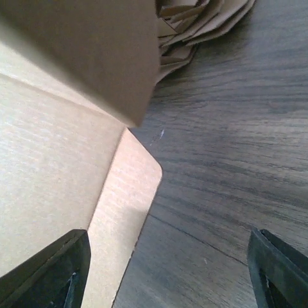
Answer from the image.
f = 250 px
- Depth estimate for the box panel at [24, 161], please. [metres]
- around 0.129 m
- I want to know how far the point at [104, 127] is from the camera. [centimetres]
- around 12.2 cm
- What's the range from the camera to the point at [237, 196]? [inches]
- around 7.1 in
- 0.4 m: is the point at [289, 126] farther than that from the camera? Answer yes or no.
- no
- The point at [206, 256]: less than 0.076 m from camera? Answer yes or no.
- no
